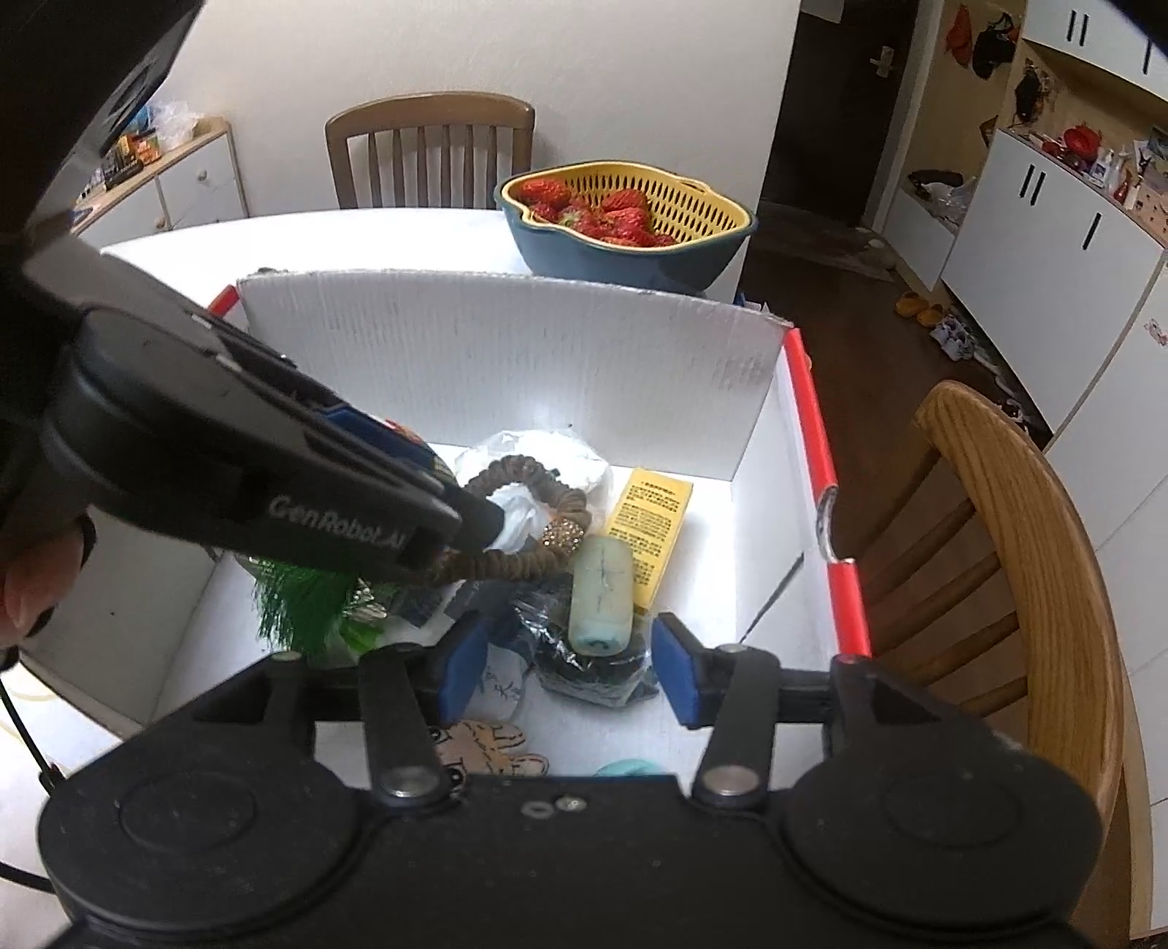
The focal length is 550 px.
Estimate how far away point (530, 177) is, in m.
0.40
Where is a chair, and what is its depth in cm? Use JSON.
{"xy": [1023, 570], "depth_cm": 30.3}
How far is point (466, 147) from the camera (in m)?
0.99
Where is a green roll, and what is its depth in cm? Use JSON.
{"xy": [603, 596], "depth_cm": 19.6}
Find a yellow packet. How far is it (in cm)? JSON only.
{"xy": [650, 533], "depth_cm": 24.0}
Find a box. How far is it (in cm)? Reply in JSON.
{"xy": [752, 431], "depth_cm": 26.9}
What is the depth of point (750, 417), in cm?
26.4
